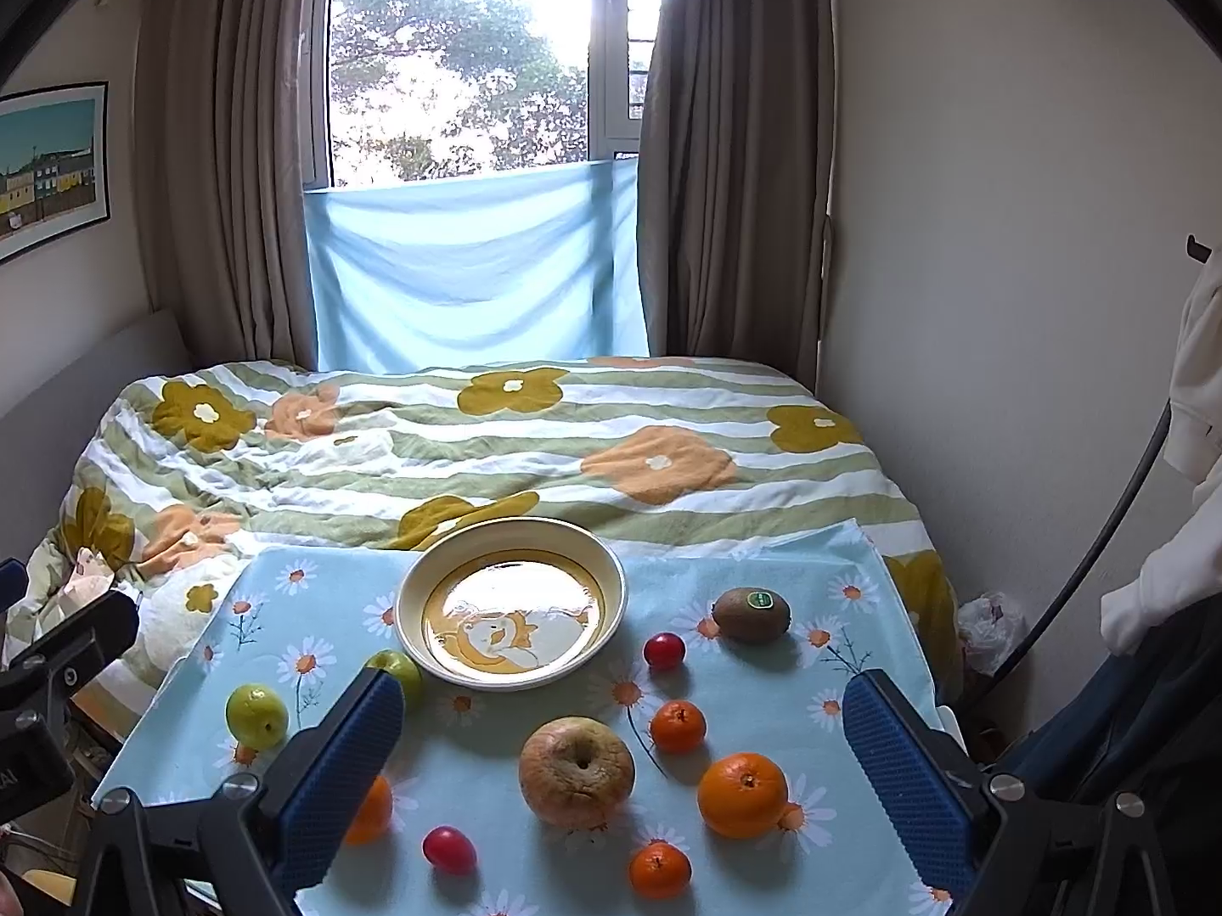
If the photo were a map with north at the top, would the large orange at (742, 795) be south of the kiwi? Yes.
If both were the same real size, which would look smaller in the photo: the kiwi or the wrinkled apple? The kiwi.
